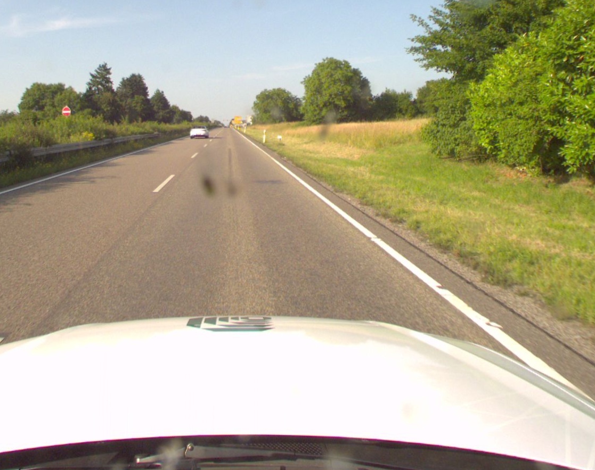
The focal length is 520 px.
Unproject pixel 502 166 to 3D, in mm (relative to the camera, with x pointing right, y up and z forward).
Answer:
(5477, 1947, 15046)

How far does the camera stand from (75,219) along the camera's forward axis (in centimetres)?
807

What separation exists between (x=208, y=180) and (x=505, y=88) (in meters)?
7.90

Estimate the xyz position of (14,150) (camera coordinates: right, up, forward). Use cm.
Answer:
(-852, 236, 1432)

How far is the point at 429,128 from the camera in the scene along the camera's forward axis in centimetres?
2055

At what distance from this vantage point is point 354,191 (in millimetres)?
12230

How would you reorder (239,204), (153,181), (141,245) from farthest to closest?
1. (153,181)
2. (239,204)
3. (141,245)

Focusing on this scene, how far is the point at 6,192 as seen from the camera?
11464 millimetres

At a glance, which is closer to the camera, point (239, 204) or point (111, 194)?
point (239, 204)

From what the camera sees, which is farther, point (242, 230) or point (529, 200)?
point (529, 200)

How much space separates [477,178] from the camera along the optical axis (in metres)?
13.9

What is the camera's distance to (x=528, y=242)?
7.04 m

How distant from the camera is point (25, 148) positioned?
1500cm

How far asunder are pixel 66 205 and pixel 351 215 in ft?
17.6

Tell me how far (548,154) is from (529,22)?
6117 millimetres

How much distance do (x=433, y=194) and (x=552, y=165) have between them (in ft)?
11.5

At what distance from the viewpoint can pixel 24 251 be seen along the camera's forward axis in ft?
20.1

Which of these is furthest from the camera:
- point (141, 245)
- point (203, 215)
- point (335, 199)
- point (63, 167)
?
point (63, 167)

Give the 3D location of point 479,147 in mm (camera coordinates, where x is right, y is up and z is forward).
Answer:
(5077, 2567, 15527)

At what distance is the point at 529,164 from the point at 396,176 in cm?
443

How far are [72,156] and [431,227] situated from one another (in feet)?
55.7

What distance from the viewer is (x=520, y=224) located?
8096mm

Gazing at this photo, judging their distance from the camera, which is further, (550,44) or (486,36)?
(486,36)
